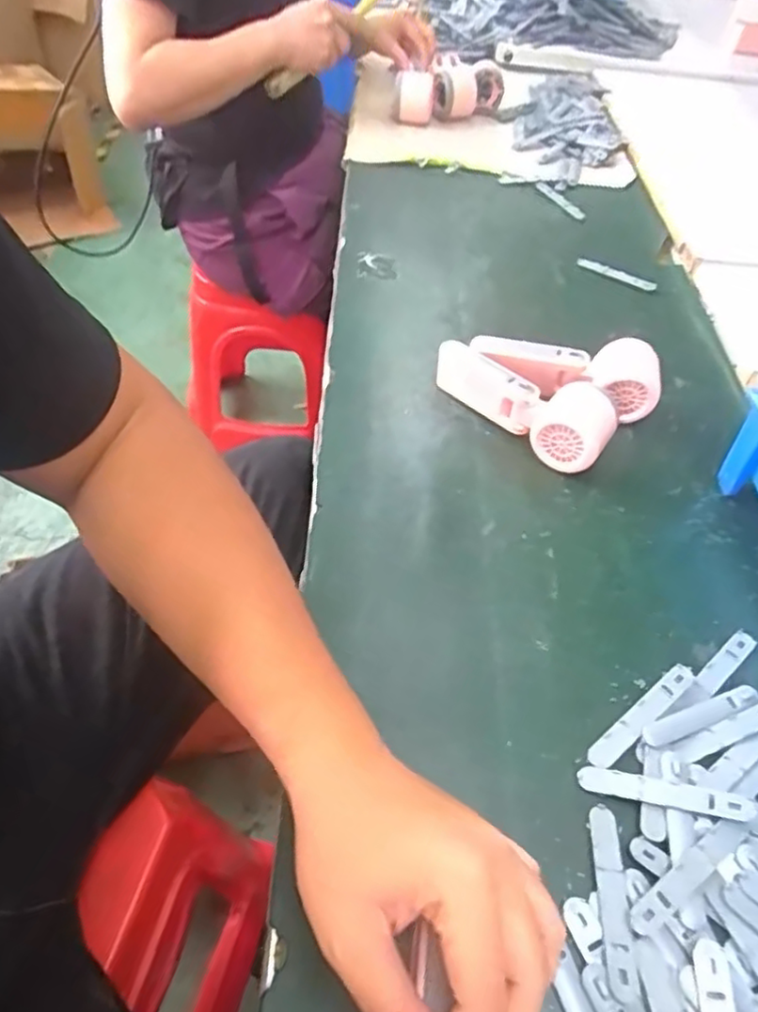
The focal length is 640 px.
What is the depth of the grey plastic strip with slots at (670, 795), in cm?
37.0
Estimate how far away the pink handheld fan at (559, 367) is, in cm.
57.6
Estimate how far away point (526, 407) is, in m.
0.520
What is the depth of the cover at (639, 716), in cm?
40.2
